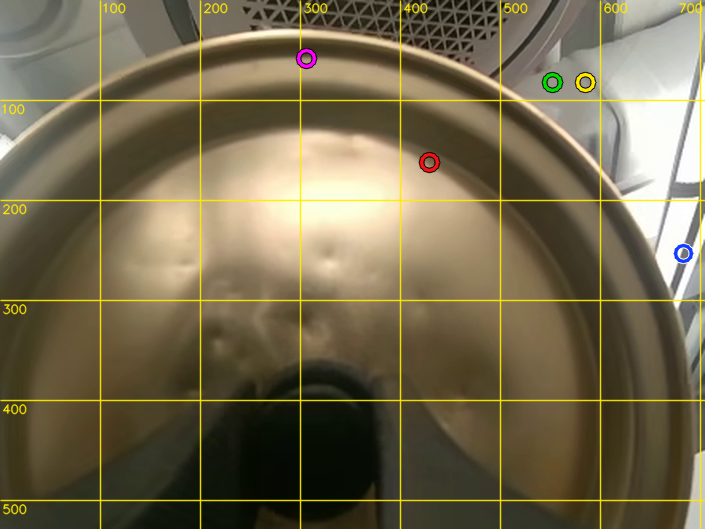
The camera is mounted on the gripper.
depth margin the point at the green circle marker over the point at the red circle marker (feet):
6
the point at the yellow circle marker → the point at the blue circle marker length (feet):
3
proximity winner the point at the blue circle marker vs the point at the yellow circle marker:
point at the yellow circle marker
